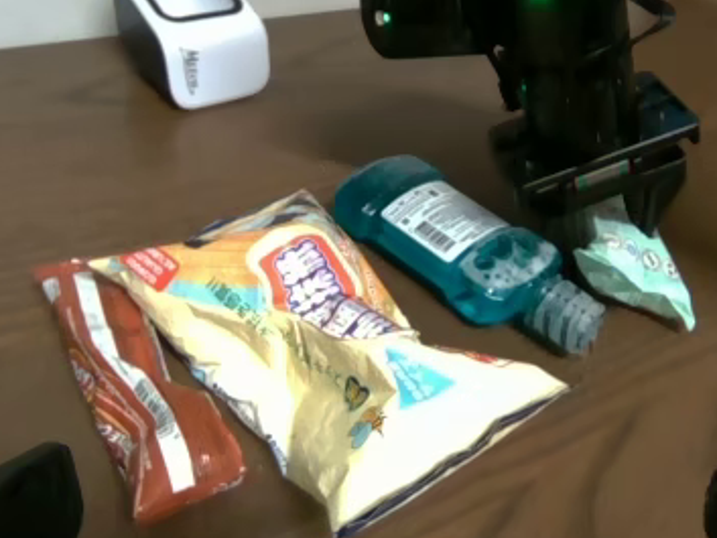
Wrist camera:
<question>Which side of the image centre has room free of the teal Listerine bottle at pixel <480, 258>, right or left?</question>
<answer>left</answer>
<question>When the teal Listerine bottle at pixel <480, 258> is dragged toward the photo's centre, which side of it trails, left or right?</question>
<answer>right</answer>
